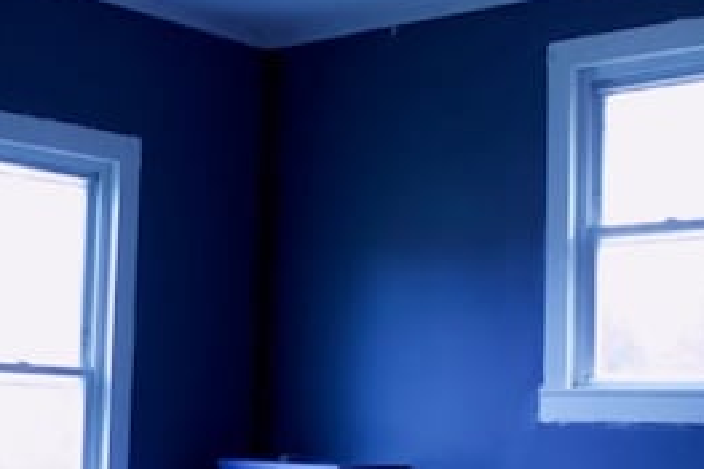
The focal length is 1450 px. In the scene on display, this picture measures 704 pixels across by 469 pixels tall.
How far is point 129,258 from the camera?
564 centimetres

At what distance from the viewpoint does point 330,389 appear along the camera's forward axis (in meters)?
5.96

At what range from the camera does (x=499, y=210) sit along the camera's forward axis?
5.53 metres

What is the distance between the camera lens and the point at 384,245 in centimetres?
589

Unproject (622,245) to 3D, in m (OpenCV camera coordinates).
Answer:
(0.96, 0.04, 5.27)

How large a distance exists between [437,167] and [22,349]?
176cm

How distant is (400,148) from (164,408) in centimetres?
141

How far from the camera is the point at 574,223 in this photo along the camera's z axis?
210 inches

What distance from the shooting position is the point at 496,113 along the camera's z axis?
5.60 meters

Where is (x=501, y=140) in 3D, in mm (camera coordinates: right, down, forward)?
(562, -351, 5567)

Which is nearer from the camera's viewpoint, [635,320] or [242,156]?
[635,320]

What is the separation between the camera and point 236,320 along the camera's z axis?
6.11m

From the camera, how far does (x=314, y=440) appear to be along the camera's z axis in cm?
598

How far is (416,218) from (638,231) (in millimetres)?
954

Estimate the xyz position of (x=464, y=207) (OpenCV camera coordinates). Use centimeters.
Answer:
(43, -10, 565)

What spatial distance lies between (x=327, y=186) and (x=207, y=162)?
51 cm

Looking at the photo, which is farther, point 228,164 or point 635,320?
point 228,164

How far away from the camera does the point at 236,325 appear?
6.11 metres

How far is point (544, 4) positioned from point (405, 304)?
1.26 m

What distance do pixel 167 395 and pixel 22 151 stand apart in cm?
114
